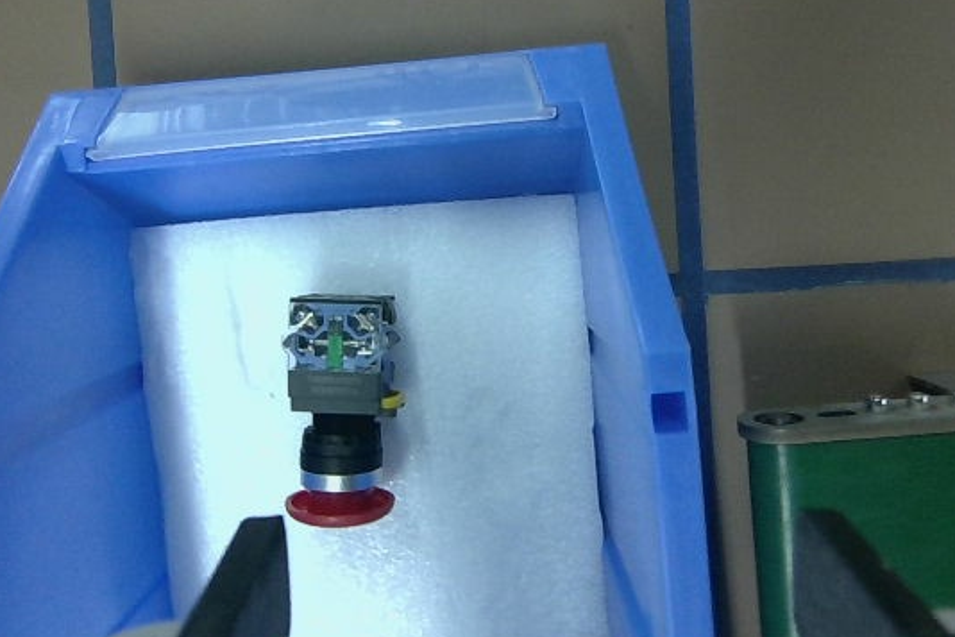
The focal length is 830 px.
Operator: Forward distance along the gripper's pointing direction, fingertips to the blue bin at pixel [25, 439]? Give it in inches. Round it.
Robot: Estimated 4 inches.
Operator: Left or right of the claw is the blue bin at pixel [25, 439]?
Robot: Looks like left.
